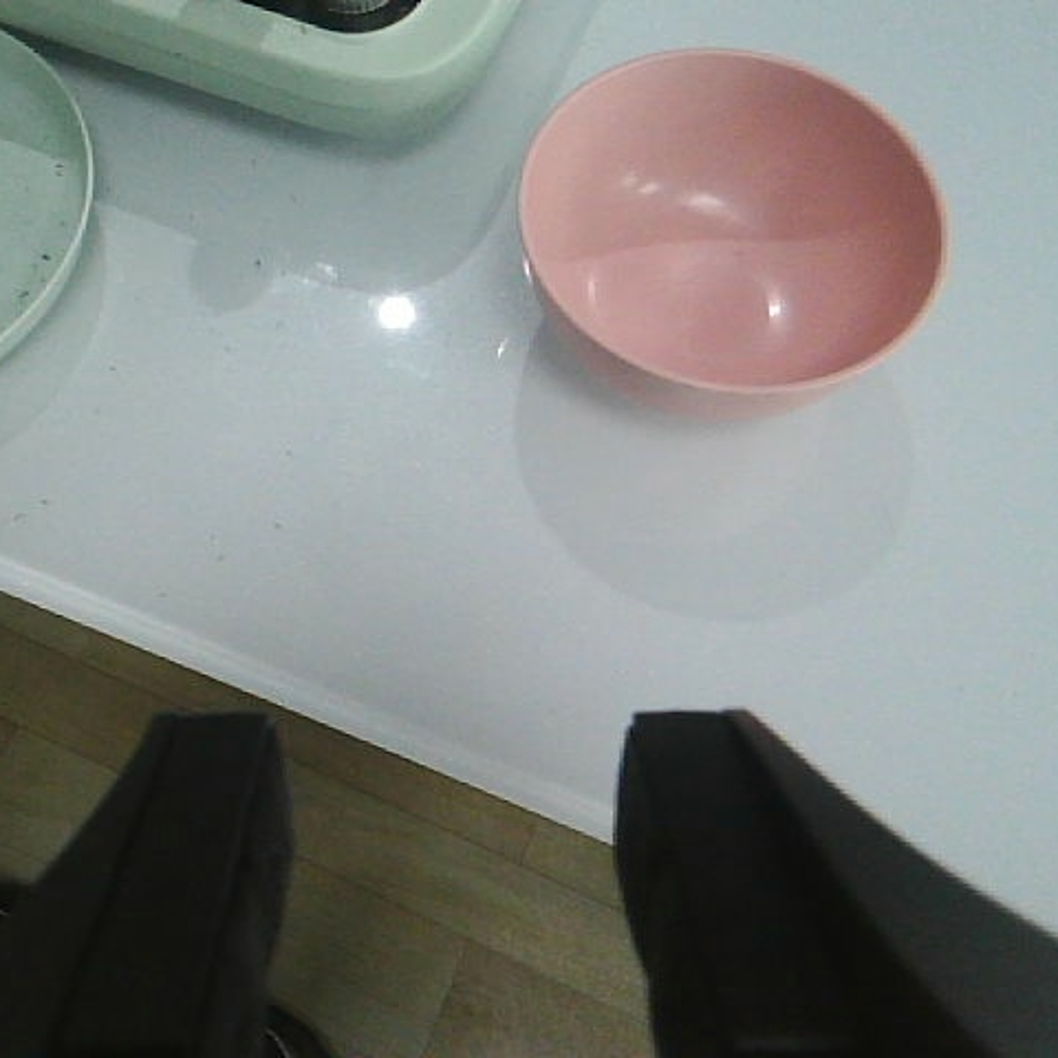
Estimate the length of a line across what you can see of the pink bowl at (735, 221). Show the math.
True span: about 13.5 cm
Opposite edges: (521, 222), (942, 222)
Apparent span = 942 - 521 = 421 px
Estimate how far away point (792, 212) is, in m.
0.383
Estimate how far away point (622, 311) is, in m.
0.382
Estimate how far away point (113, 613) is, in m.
0.347
